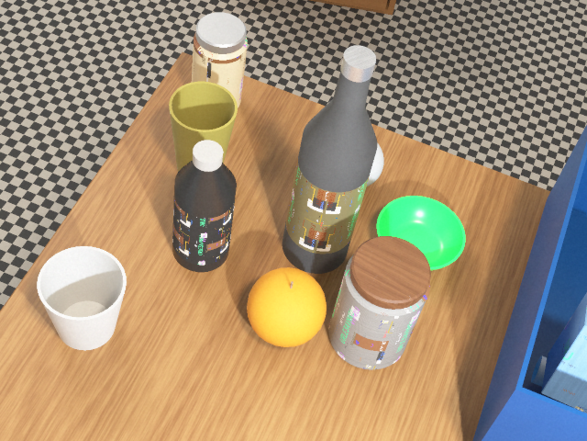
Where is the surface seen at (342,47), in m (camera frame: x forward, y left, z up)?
(2.594, -0.130, 0.458)

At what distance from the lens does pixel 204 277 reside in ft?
3.56

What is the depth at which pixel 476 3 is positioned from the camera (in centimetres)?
276.5

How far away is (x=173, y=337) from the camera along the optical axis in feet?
3.40

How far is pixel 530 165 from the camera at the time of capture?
7.951 ft

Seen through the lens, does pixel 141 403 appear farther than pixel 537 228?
No

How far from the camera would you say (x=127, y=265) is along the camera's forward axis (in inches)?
42.63

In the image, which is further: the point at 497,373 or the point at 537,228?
the point at 537,228

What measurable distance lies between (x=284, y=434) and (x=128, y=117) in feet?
4.93

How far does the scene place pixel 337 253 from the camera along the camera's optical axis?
3.550 feet

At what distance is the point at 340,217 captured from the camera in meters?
1.02

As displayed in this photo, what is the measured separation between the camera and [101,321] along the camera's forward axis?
3.147ft

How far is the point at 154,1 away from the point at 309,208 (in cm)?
173.7

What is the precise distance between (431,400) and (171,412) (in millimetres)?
271

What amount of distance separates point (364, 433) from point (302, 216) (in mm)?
233

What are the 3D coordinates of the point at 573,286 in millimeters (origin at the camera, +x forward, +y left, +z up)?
(1134, -325, -76)

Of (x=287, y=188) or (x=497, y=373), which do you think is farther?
(x=287, y=188)
